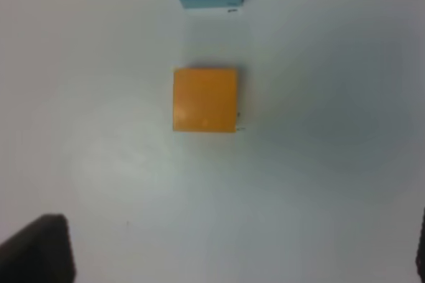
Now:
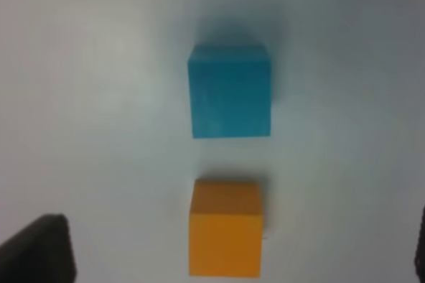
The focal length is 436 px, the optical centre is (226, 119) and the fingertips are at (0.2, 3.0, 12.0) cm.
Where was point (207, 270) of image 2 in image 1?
[188, 124]
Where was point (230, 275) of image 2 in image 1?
[209, 130]
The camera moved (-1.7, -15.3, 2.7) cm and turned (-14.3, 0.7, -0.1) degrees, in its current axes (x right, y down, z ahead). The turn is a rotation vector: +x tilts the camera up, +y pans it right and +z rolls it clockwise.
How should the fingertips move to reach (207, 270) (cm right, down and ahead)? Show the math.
Match in image 1: (188, 124)
Lens distortion: small
Corrected for the turn = (188, 124) rotated by (14.3, -0.7, 0.1) degrees = (182, 13)
Shift in y = 13 - 270 = -257 px
Pixels from centre = 13 - 119 = -106 px
Depth = (focal length * move down - pixels from centre * move ahead) / shift = (436 * (-15.3) - (-106) * 2.7) / (-257) = (-6670.8 - (-286.2)) / (-257) = -6384.6 / (-257) = 24.8 cm
Right of the camera = (x - centre x) * depth / focal length = (207 - 226) * 24.8 / 436 = -1.1 cm
Down from the camera = (y - centre y) * depth / focal length = (270 - 119) * 24.8 / 436 = 8.6 cm
From the fingertips = (right, down, depth) - fingertips = (-1.1, 8.6, 24.8) - (0.2, 3.0, 12.0) = (-1.3, 5.6, 12.8) cm
Is that point where the fingertips would close? no
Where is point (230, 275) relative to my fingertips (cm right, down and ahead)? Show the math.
Match in image 1: (209, 130)
Lens distortion: small
Corrected for the turn = (209, 130) rotated by (14.3, -0.7, 0.1) degrees = (203, 19)
Shift in y = 19 - 275 = -256 px
Pixels from centre = 19 - 119 = -100 px
Depth = (focal length * move down - pixels from centre * move ahead) / shift = (436 * (-15.3) - (-100) * 2.7) / (-256) = (-6670.8 - (-270)) / (-256) = -6400.8 / (-256) = 25.0 cm
Right of the camera = (x - centre x) * depth / focal length = (230 - 226) * 25.0 / 436 = 0.2 cm
Down from the camera = (y - centre y) * depth / focal length = (275 - 119) * 25.0 / 436 = 8.9 cm
From the fingertips = (right, down, depth) - fingertips = (0.2, 8.9, 25.0) - (0.2, 3.0, 12.0) = (0.0, 5.9, 13.0) cm
Is that point where the fingertips would close? no
